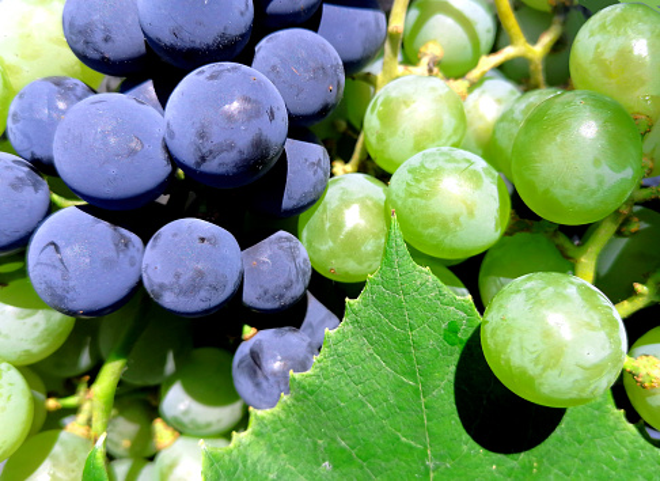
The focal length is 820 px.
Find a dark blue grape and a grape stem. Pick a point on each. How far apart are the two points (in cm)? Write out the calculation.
Dark blue grape: pixel (226, 125), depth ≈ 10.2 cm
Grape stem: pixel (113, 372), depth ≈ 12.3 cm
Difference in the image plane ≈ 3.9 cm
Depth difference = 12.3 - 10.2 = 2.1 cm
Straight-line distance = sqrt(difference in the image plane^2 + depth difference^2) = sqrt(3.9^2 + 2.1^2) = 4.4 cm
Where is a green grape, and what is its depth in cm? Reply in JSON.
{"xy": [553, 339], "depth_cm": 9.5}
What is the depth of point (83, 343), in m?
0.133
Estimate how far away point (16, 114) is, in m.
0.113
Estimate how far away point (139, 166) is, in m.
0.104
